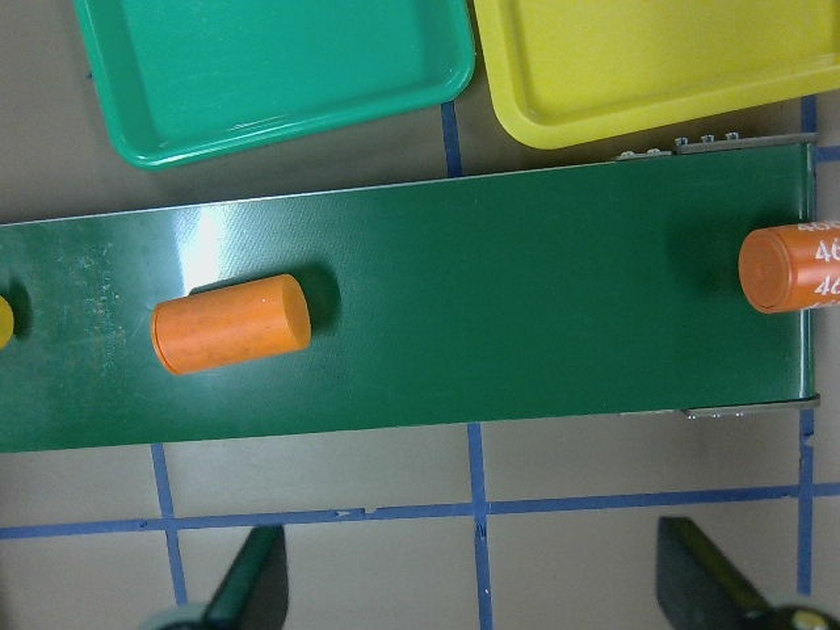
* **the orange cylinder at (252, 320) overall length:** 9.1 centimeters
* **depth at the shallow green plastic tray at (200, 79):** 42.5 centimeters
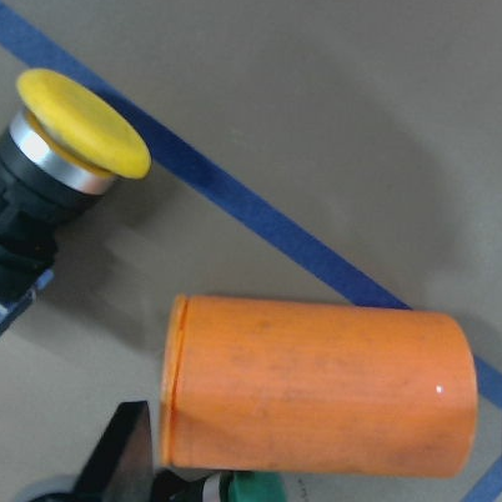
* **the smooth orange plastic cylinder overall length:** 8.2 centimeters
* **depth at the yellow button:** 14.2 centimeters
